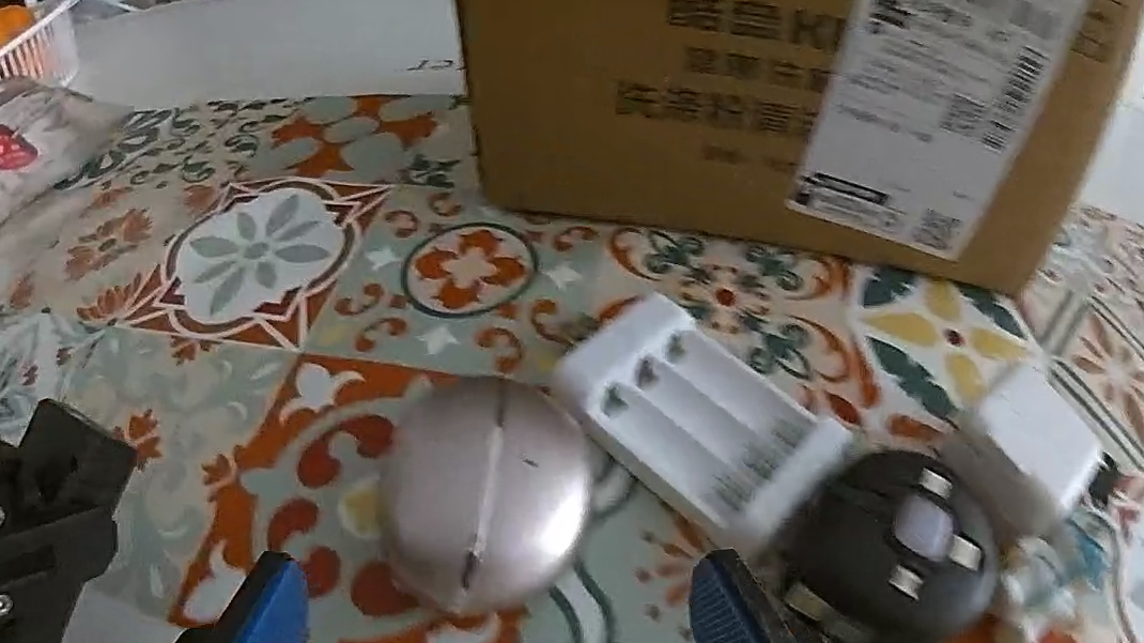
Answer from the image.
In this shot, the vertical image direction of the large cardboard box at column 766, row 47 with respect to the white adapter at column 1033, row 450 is up.
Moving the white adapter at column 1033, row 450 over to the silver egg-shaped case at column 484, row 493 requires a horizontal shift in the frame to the left.
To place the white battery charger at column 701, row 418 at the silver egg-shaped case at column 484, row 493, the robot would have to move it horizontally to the left in the image.
